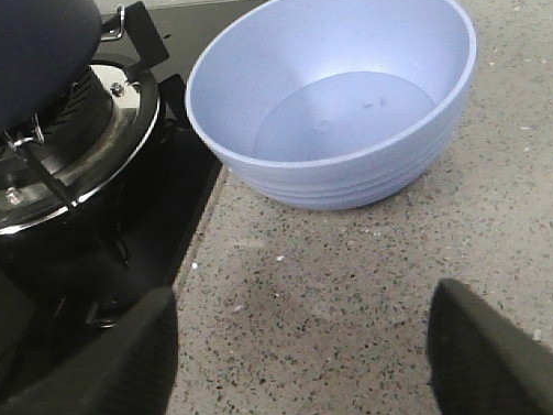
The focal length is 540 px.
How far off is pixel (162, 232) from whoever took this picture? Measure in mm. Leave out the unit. 327
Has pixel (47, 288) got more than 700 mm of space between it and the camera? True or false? false
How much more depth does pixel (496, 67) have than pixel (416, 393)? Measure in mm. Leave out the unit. 107
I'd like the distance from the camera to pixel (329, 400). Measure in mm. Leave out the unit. 239
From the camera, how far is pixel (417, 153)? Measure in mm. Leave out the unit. 236
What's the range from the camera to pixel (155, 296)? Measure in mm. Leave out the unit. 108
